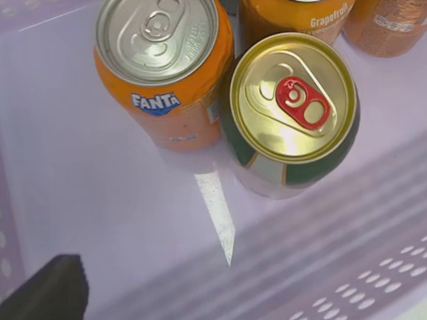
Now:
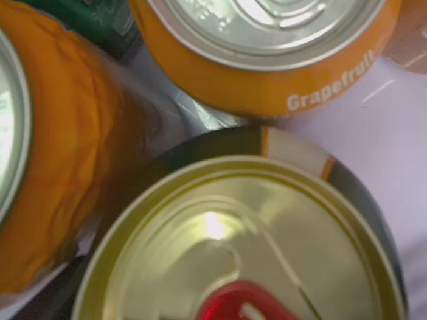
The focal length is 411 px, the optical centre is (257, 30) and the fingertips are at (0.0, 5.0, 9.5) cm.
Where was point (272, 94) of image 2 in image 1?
[304, 16]
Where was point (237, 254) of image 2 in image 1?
[291, 69]
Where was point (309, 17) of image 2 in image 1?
out of view
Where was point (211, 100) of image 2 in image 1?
[276, 24]
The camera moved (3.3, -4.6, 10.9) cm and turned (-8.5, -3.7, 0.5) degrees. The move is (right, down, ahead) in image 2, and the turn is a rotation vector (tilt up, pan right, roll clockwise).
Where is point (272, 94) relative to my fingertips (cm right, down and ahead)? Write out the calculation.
Same point in image 1: (304, 16)
Lens distortion: small
Corrected for the turn = (304, 16) rotated by (8.5, 3.7, -0.5) degrees = (332, -47)
Shift in y = -47 - 94 = -141 px
Pixels from centre = -47 - 30 = -77 px
Depth = (focal length · move down - pixels from centre · move ahead) / shift = (411 · (-4.6) - (-77) · 10.9) / (-141) = (-1890.6 - (-839.3)) / (-141) = -1051.3 / (-141) = 7.5 cm
Right of the camera = (x - centre x) · depth / focal length = (272 - 257) · 7.5 / 411 = 0.3 cm
Down from the camera = (y - centre y) · depth / focal length = (94 - 30) · 7.5 / 411 = 1.2 cm
From the fingertips = (right, down, depth) - fingertips = (0.3, 1.2, 7.5) - (0.0, 5.0, 9.5) = (0.3, -3.8, -2.0) cm
Would closing now pinch that exact spot? no
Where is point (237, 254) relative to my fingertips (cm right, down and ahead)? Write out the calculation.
Same point in image 1: (291, 69)
Lens distortion: small
Corrected for the turn = (291, 69) rotated by (8.5, 3.7, -0.5) degrees = (318, 8)
Shift in y = 8 - 254 = -246 px
Pixels from centre = 8 - 30 = -22 px
Depth = (focal length · move down - pixels from centre · move ahead) / shift = (411 · (-4.6) - (-22) · 10.9) / (-246) = (-1890.6 - (-239.8)) / (-246) = -1650.8 / (-246) = 6.7 cm
Right of the camera ≈ -0.3 cm
Down from the camera ≈ 3.4 cm
From the fingertips = (right, down, depth) - fingertips = (-0.3, 3.4, 6.7) - (0.0, 5.0, 9.5) = (-0.3, -1.6, -2.8) cm
Would closing now pinch that exact spot? no
